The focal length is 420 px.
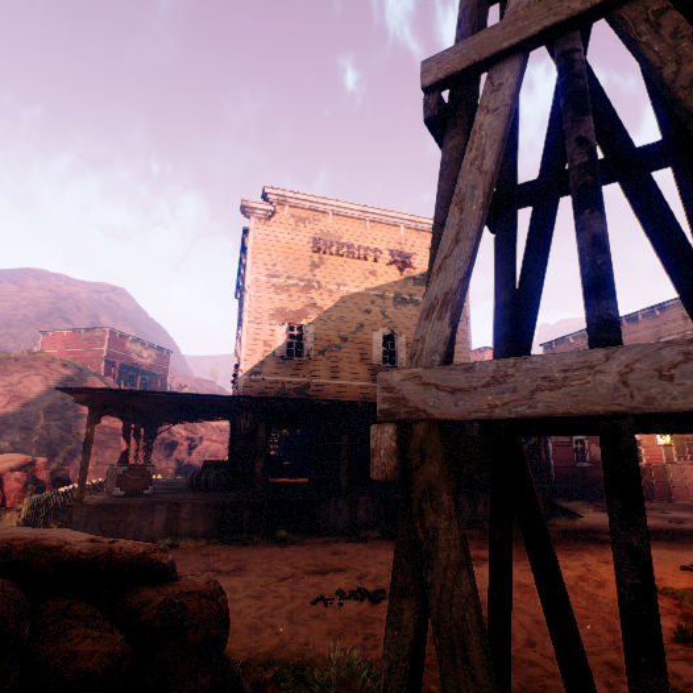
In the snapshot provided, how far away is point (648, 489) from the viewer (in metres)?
20.0

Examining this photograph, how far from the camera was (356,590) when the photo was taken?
661 cm

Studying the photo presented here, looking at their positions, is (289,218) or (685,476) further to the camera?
(685,476)

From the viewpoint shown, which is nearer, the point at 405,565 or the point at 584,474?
the point at 405,565

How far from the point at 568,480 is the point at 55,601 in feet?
76.8

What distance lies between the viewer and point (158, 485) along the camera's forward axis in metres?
16.2

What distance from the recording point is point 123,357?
44625 millimetres

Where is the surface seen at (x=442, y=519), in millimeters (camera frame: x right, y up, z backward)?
(294, -532, -1264)

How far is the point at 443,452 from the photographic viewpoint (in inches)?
52.6

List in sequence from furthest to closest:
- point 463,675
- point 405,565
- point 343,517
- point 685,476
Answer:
point 685,476
point 343,517
point 405,565
point 463,675

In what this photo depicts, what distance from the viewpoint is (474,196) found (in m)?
1.56

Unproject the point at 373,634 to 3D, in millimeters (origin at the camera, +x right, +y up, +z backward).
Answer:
(343, -3572, -5090)

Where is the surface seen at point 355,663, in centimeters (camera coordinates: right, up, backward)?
(8, -287, -371)

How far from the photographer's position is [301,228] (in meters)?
18.0

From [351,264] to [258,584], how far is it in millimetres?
13639

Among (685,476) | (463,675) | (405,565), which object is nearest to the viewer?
(463,675)

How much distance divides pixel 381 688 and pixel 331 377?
1557 cm

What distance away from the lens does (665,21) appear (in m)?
1.37

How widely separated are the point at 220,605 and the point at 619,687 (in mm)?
3700

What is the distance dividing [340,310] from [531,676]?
14529mm

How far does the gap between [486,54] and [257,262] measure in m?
16.1

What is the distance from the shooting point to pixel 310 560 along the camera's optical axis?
28.4 ft

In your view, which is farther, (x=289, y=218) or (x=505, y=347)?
(x=289, y=218)
